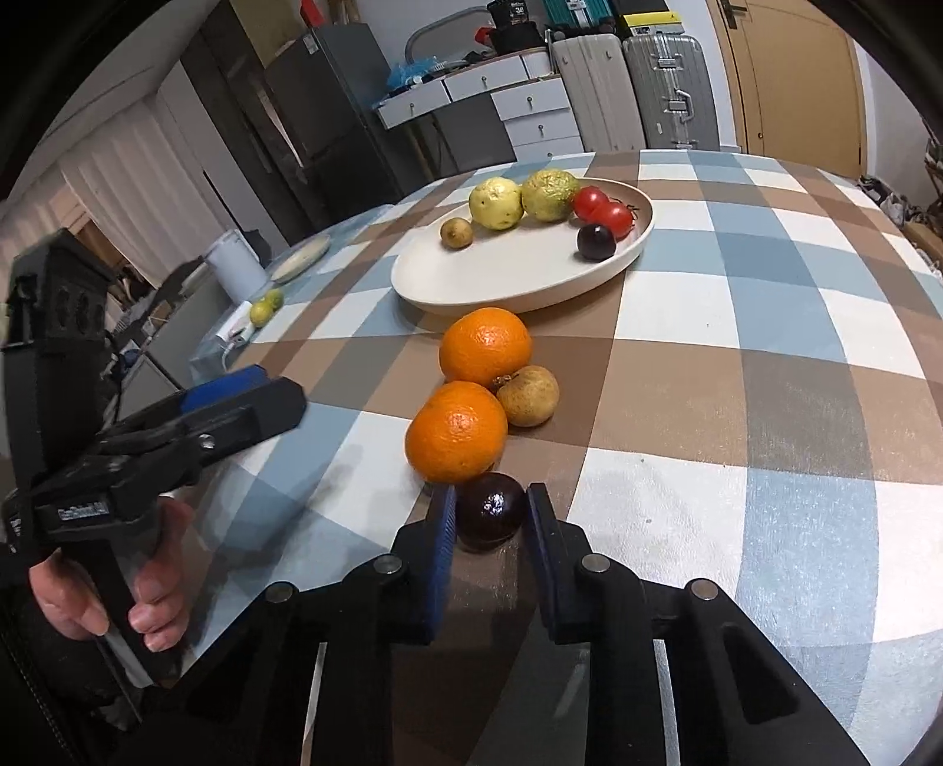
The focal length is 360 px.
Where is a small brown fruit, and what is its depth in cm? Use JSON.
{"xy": [528, 397], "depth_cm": 14.2}
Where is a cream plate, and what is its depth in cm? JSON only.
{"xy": [528, 267], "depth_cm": 23.8}
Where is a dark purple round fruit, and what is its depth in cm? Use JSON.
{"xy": [493, 504], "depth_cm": 11.7}
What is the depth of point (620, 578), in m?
0.070
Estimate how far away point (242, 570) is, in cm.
15.9
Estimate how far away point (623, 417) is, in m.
0.144
